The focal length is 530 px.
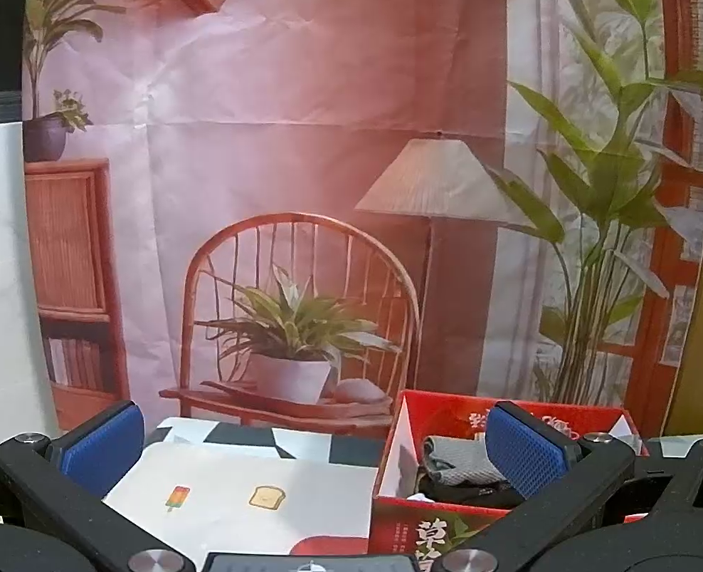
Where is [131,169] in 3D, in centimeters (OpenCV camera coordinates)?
(-37.4, -20.1, 84.7)

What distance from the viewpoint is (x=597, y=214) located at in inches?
31.58

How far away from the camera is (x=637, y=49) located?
71.6cm

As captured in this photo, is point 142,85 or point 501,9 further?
point 142,85

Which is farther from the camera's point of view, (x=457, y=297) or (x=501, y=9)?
(x=457, y=297)

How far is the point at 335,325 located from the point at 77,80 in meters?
0.63

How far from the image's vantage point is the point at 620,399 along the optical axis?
882 millimetres

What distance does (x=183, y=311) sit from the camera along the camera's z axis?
91.7 cm

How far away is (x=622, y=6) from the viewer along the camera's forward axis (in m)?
0.70

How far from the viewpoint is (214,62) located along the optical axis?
2.580 ft

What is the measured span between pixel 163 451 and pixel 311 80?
607 mm

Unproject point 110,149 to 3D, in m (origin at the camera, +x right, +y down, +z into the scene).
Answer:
(-0.415, -0.236, 0.839)

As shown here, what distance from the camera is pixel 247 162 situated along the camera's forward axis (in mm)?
831

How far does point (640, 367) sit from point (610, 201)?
0.31 meters

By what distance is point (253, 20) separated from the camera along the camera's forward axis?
761mm

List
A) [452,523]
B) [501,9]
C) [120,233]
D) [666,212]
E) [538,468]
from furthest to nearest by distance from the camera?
[120,233]
[666,212]
[501,9]
[452,523]
[538,468]

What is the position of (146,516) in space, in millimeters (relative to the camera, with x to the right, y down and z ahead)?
(-251, 290, 588)

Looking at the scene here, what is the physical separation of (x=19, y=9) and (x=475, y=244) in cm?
121.0

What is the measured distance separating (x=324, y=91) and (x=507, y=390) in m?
0.59

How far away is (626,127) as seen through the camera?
755 mm

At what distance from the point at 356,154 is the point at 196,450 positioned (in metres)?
0.51

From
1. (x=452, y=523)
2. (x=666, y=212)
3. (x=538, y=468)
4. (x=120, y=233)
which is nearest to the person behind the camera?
(x=538, y=468)

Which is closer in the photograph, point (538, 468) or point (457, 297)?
point (538, 468)
